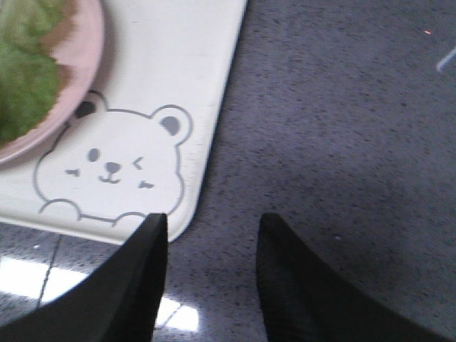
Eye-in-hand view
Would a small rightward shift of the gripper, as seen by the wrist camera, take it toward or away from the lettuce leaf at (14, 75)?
away from
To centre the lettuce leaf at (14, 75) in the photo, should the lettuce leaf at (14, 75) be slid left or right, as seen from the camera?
right
